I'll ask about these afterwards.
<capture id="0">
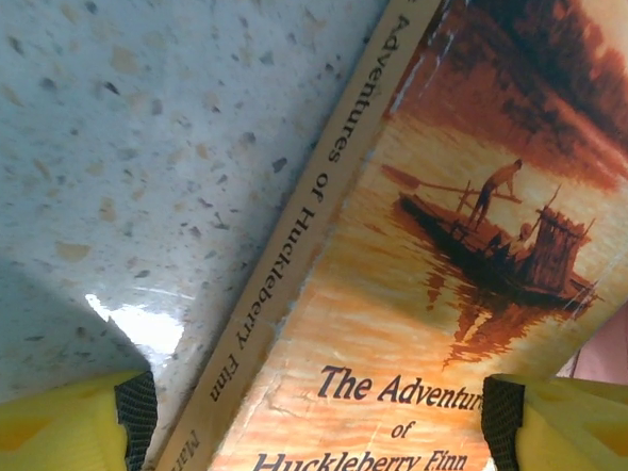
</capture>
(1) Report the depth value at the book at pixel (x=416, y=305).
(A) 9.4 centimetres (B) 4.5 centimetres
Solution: (A)
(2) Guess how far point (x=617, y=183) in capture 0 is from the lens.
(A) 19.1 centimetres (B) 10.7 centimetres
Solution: (B)
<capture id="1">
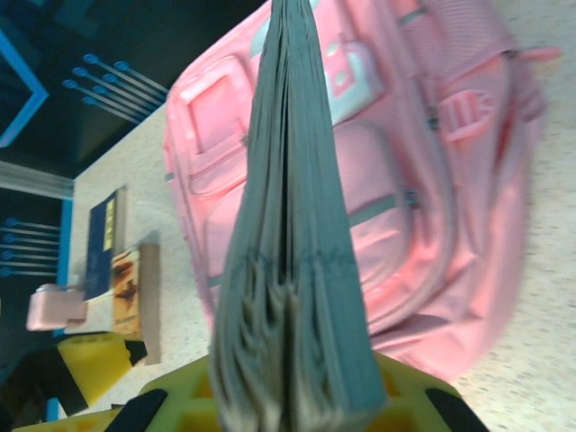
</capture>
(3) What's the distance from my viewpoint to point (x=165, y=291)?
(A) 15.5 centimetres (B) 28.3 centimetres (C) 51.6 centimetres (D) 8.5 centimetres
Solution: (C)
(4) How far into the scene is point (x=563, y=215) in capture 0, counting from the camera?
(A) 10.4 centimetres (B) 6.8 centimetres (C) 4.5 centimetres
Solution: (A)
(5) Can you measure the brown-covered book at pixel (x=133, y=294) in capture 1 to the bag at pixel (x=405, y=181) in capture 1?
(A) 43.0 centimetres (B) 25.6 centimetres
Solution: (A)
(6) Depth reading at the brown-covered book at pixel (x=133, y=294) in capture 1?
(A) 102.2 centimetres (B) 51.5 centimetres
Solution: (B)
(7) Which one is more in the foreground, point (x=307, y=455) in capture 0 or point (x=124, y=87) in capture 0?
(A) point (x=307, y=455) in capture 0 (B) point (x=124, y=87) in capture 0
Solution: (B)
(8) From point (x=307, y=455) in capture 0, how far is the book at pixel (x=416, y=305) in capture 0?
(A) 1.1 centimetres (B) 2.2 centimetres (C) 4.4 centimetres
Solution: (C)
